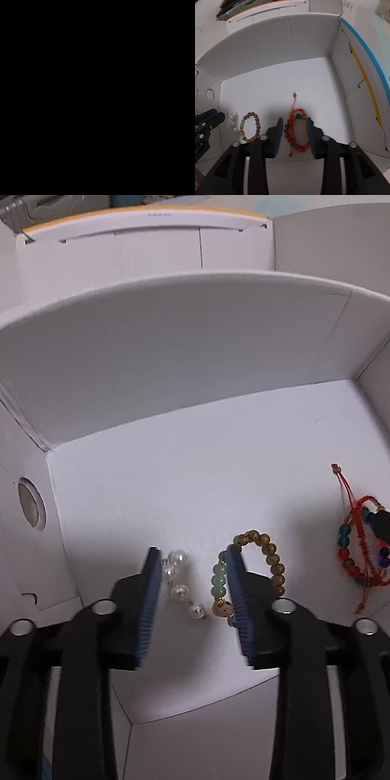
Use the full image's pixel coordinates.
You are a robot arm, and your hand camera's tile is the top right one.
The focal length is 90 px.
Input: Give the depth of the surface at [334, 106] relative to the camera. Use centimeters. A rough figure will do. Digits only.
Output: 17
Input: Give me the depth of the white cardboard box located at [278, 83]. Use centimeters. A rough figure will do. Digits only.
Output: 20
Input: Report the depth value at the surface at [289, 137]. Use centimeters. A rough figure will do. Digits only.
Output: 16
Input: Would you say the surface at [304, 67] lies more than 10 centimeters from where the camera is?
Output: Yes.
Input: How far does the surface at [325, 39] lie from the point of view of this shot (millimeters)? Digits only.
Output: 154
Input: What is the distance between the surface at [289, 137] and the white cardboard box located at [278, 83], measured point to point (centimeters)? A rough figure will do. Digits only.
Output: 11
